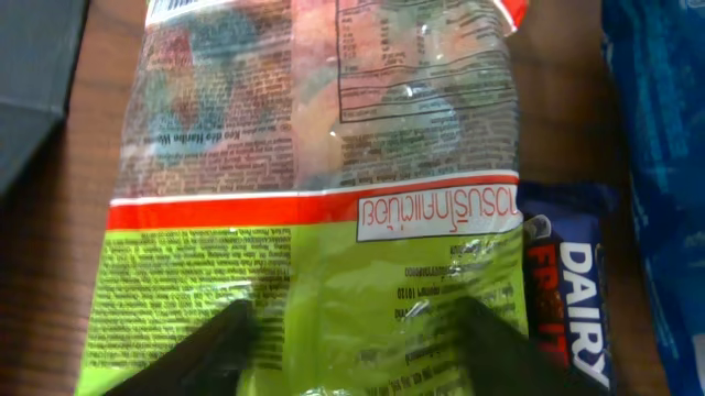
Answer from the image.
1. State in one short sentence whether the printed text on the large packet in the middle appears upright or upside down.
The text on the large packet appears upside down.
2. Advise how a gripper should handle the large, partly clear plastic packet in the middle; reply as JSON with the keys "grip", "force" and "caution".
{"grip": "pinch a fold of the plastic film", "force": "gentle but firm", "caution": "avoid tearing the film or crushing what is inside"}
3. How far away does the blue packet at (x=661, y=165) sit from the point where this was shot? Answer in m. Number only.
0.104
4. In the end effector frame, what up/down move lines me up with the blue packet at (x=661, y=165)? Answer in m.
up by 0.036
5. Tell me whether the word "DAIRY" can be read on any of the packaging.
Yes, it can.
